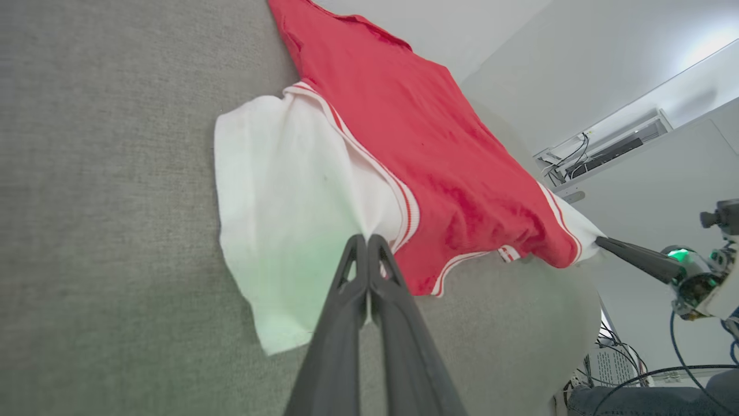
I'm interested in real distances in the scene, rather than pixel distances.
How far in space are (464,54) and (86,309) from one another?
0.76 metres

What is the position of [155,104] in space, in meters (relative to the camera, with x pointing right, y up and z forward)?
(-0.117, 0.053, 0.153)

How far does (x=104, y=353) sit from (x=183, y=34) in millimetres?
189

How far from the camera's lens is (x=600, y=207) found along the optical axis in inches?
51.67

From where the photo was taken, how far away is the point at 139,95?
15.0 centimetres

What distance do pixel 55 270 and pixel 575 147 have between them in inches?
81.82

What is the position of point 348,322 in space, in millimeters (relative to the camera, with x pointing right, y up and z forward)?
(-5, -30, 69)

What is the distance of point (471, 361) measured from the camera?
0.22 m

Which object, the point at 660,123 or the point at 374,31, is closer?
the point at 374,31

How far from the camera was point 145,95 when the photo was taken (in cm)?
15.2

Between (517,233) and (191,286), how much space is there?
26.2cm

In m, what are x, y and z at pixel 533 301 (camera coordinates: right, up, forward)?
(0.178, -0.110, 0.304)

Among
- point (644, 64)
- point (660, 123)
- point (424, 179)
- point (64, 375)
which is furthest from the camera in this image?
point (660, 123)

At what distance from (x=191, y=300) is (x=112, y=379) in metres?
0.04

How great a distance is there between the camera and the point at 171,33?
18.0cm

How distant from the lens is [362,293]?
0.08 meters

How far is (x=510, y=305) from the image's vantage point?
0.28 m

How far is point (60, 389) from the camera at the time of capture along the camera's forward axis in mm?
95

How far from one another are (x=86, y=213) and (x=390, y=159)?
17.5 cm

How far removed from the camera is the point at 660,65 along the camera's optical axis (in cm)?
96.6

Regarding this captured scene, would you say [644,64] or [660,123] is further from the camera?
[660,123]

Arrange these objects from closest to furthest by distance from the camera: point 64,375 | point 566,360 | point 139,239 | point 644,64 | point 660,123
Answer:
point 64,375, point 139,239, point 566,360, point 644,64, point 660,123

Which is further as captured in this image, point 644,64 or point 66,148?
point 644,64
